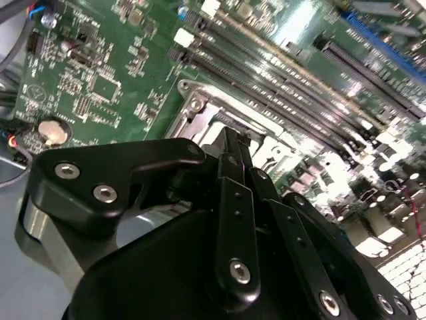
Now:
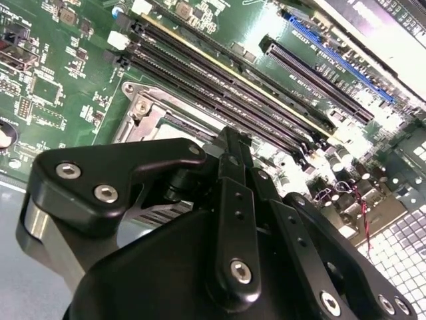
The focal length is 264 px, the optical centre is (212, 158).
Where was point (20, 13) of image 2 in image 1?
[92, 14]
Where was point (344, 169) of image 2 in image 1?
[390, 169]
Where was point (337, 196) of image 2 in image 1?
[383, 197]
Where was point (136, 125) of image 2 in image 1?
[189, 122]
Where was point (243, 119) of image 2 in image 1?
[292, 117]
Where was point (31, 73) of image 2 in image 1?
[93, 72]
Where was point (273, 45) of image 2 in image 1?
[330, 43]
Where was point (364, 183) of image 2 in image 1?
[411, 183]
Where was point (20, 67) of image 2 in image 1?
[87, 64]
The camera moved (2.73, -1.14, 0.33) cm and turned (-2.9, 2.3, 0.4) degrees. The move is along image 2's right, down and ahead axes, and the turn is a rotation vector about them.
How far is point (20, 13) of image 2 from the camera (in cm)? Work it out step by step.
Same point in image 1: (92, 14)
Lens distortion: small
With the camera's turn undone = (92, 14) rotated by (2.9, -2.3, -0.4) degrees = (74, -6)
Shift in x = 74 - 20 = 54 px
Pixels from centre = 74 - 212 = -138 px
Depth = (focal length * move right - pixels from centre * move ahead) / shift = (264 * 2.73 - (-138) * 0.33) / 54 = (720.72 - (-45.54)) / 54 = 766.26 / 54 = 14.2 cm
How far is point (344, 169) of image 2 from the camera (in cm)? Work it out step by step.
Same point in image 1: (390, 169)
Lens distortion: small
With the camera's turn undone = (390, 169) rotated by (2.9, -2.3, -0.4) degrees = (375, 154)
Shift in x = 375 - 344 = 31 px
Pixels from centre = 375 - 212 = 163 px
Depth = (focal length * move right - pixels from centre * move ahead) / shift = (264 * 2.73 - 163 * 0.33) / 31 = (720.72 - 53.79) / 31 = 666.93 / 31 = 21.5 cm
